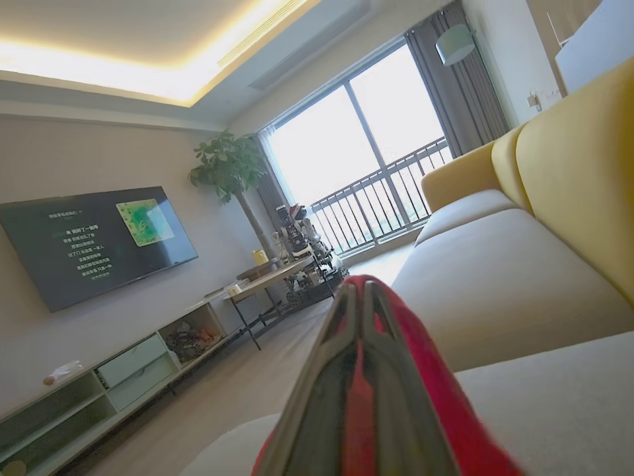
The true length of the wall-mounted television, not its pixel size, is 1.23 meters.
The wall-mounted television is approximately 0.74 meters in width.
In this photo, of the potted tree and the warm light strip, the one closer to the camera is the warm light strip.
